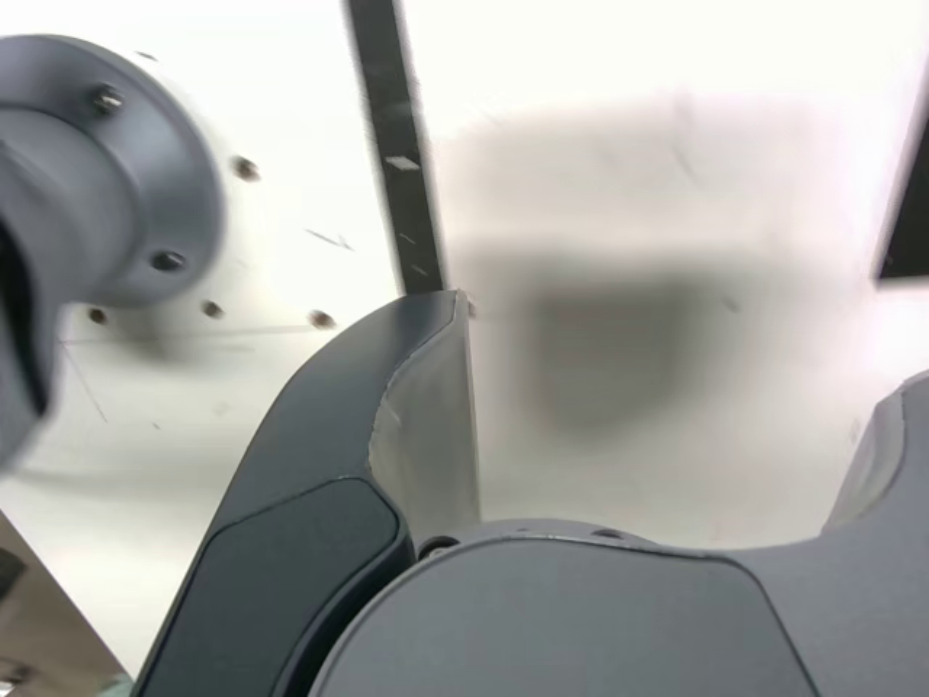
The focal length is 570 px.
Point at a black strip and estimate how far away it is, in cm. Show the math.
Position in the image: (379, 44)
Opposite edges: (377, 148), (417, 140)
Span in the image = √((417 - 377)² + (148 - 140)²) = 41 px
Actual span ≈ 1.5 cm
Distance = focal length · actual span / span in the image = 570 · 1.5 / 41 = 20.9 cm
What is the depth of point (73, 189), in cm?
18.0
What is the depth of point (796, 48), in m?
0.183
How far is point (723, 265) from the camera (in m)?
0.224
